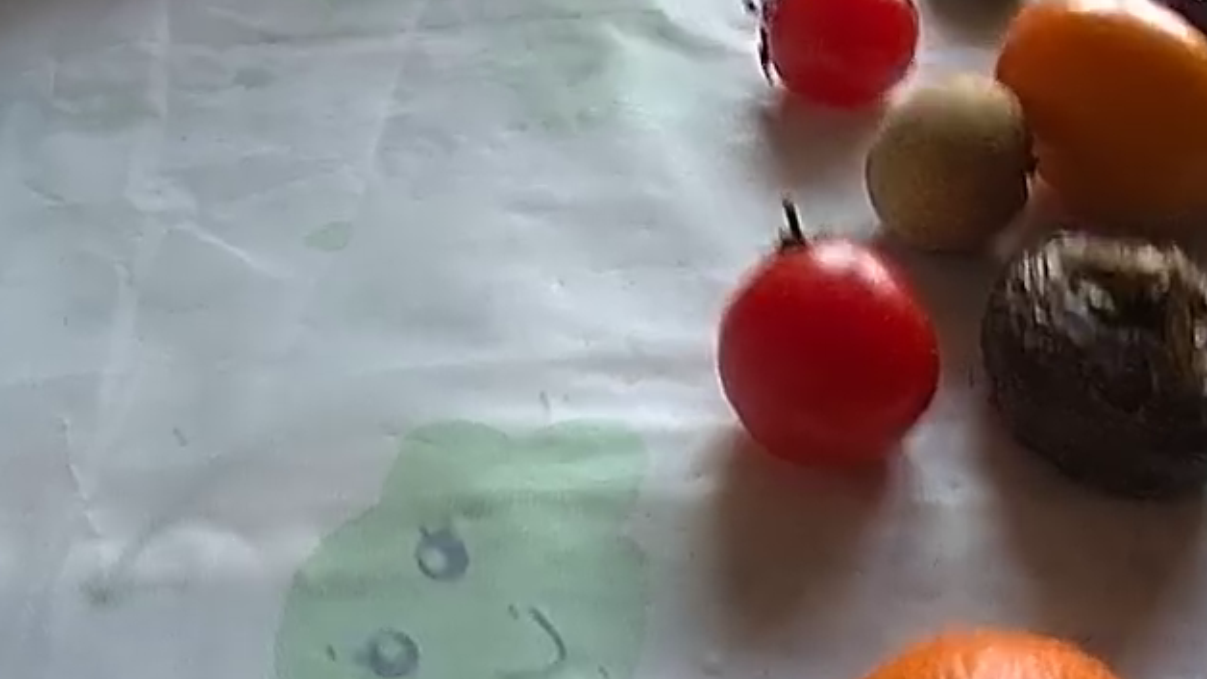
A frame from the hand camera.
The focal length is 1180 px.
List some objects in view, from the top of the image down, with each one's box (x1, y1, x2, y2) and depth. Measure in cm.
1. small brown potato: [865, 73, 1032, 254], 17.0 cm
2. red cherry tomato: [717, 206, 942, 467], 14.2 cm

